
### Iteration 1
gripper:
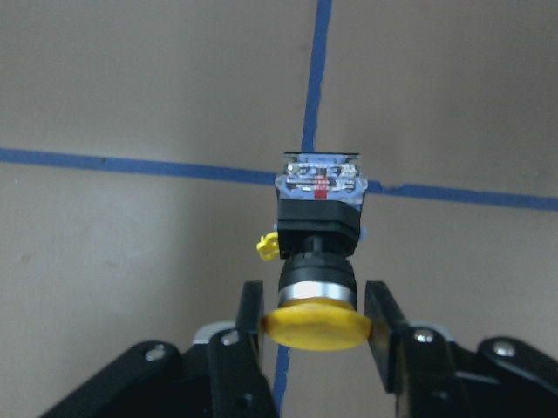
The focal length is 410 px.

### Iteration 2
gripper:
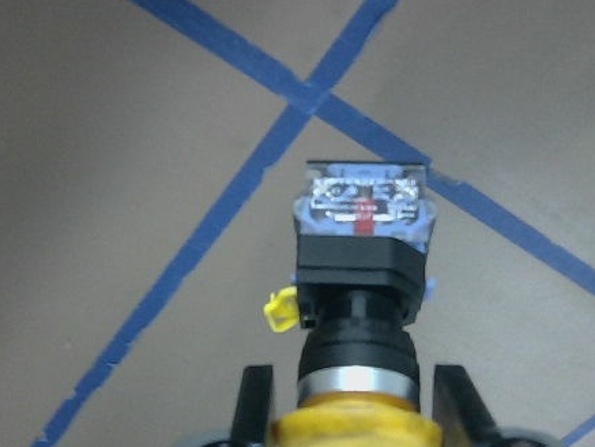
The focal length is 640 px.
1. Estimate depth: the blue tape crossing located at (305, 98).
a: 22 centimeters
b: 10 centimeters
a
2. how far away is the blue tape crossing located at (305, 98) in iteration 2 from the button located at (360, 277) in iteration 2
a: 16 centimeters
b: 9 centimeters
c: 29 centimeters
b
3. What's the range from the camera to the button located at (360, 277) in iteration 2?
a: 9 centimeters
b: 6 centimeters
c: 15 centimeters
c
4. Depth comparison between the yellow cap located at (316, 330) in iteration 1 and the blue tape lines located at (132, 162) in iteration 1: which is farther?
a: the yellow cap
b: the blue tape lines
b
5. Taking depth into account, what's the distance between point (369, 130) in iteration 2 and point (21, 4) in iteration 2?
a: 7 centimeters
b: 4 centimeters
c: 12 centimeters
c
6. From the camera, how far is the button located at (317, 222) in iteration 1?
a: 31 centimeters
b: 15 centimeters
b
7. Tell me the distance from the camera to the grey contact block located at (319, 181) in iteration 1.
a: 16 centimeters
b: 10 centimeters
a
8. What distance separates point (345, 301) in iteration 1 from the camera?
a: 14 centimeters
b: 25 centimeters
a
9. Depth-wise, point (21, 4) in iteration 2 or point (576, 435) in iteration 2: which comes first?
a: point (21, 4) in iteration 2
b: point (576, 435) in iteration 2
a
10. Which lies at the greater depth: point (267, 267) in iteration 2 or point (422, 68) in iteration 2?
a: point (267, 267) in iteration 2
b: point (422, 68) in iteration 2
a
